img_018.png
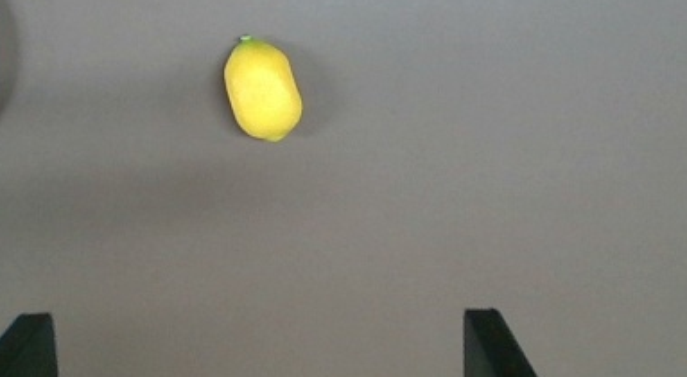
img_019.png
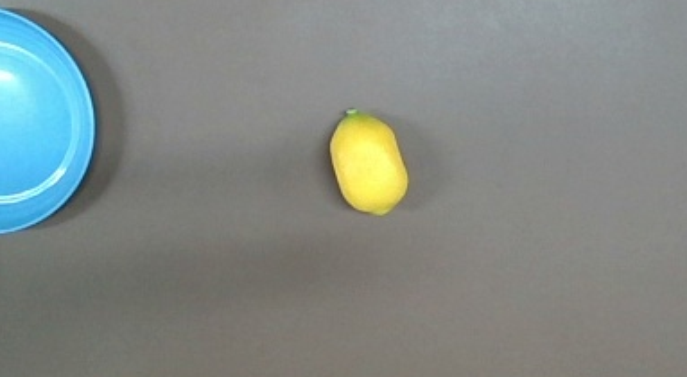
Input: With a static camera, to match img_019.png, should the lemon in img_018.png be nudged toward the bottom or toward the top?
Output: toward the bottom
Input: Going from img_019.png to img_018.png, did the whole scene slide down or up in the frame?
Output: up
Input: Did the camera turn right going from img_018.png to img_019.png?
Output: no
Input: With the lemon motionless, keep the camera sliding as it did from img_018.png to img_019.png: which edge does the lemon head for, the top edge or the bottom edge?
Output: the bottom edge
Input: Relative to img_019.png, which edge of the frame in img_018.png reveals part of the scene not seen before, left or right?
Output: right
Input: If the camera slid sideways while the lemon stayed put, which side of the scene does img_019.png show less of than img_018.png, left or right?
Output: right
